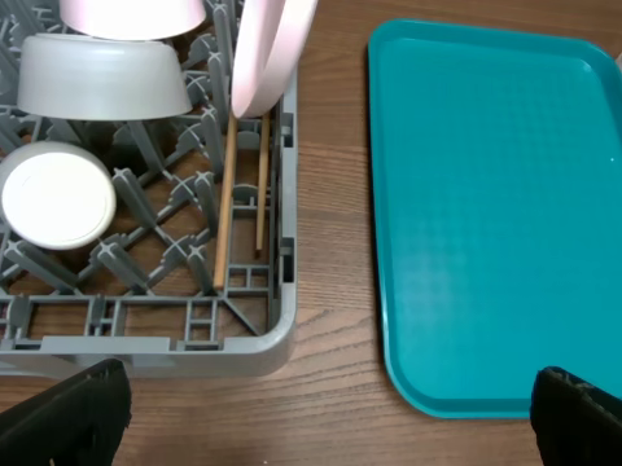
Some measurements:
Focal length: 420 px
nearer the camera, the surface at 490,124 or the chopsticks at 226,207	the chopsticks at 226,207
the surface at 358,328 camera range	13.7 inches
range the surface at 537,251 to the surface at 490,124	5.7 inches
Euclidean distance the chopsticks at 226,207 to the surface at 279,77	4.3 inches
